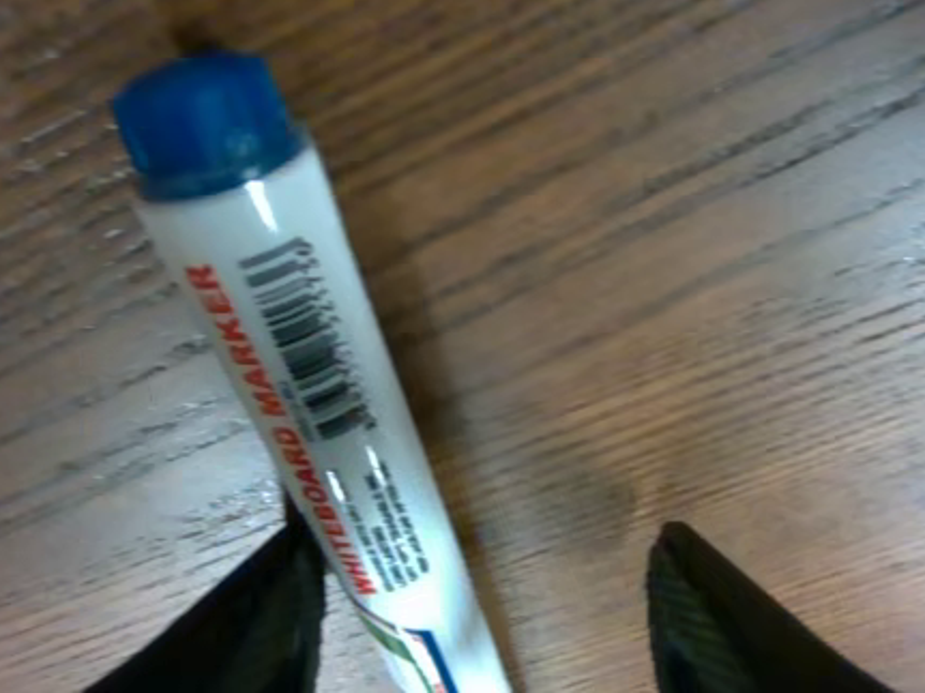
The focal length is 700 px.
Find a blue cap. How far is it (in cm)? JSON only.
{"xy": [196, 119], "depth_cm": 5.3}
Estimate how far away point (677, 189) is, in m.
0.074
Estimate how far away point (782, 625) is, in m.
0.065
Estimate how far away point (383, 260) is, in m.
0.075
